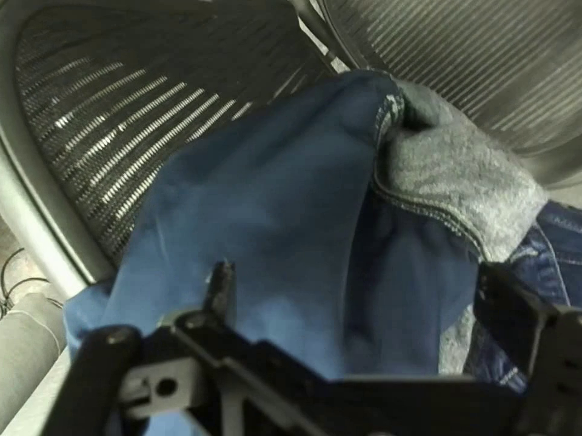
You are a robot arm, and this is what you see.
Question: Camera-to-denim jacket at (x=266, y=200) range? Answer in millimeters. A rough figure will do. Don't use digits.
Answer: two hundred five millimetres

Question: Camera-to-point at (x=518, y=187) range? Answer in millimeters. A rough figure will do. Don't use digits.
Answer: two hundred forty-three millimetres

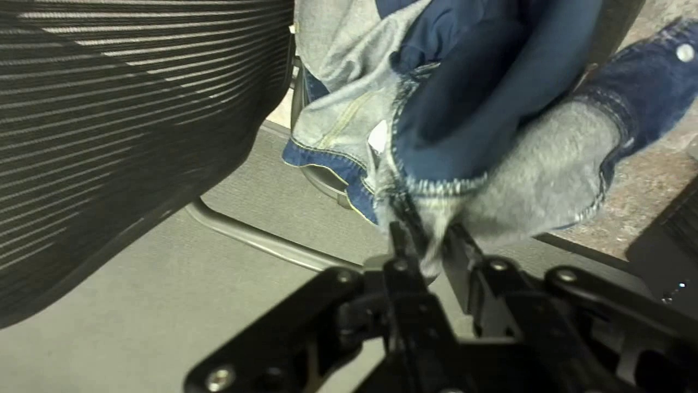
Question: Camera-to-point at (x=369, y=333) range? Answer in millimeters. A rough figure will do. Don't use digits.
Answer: one hundred twenty-four millimetres

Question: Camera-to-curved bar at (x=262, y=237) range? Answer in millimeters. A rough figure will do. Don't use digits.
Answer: five hundred forty-eight millimetres

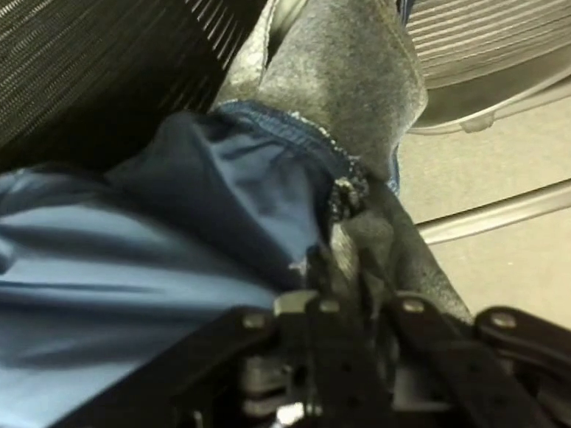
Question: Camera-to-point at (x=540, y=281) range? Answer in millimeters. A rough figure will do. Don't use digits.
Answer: one thousand seven hundred fifteen millimetres

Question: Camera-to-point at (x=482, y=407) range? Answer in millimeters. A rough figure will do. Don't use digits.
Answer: ninety millimetres

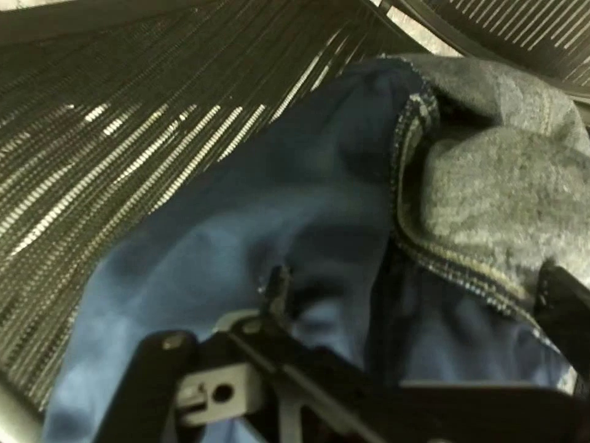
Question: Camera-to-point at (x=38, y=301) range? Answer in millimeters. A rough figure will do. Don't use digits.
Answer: one hundred eighty-two millimetres

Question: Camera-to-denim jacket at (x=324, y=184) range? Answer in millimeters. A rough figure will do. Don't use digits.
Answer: one hundred sixty-nine millimetres

